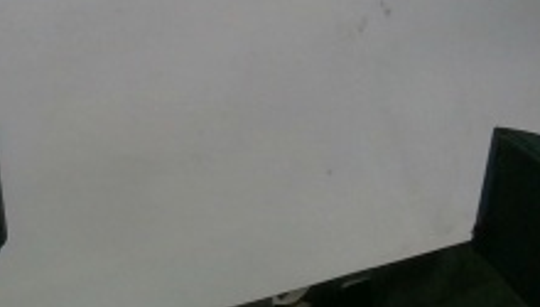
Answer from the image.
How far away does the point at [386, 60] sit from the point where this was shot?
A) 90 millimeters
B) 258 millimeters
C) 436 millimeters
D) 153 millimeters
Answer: B
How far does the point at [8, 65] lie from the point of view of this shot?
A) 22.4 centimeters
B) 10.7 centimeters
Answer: A
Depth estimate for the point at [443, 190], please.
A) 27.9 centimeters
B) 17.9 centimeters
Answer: A
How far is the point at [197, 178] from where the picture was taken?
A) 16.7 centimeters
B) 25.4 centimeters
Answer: B
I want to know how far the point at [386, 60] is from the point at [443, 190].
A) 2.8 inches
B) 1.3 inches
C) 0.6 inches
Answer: A
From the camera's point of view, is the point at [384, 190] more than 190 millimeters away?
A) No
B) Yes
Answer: B
